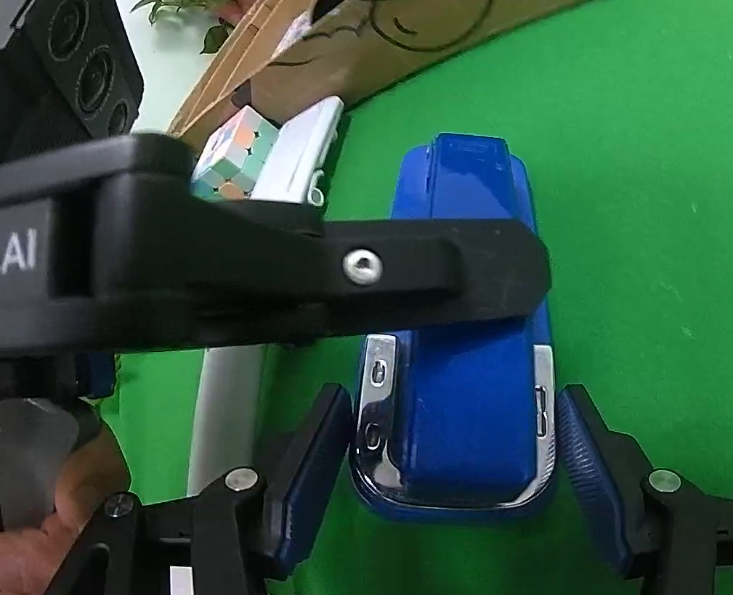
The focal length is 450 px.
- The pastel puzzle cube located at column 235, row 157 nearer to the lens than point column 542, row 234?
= No
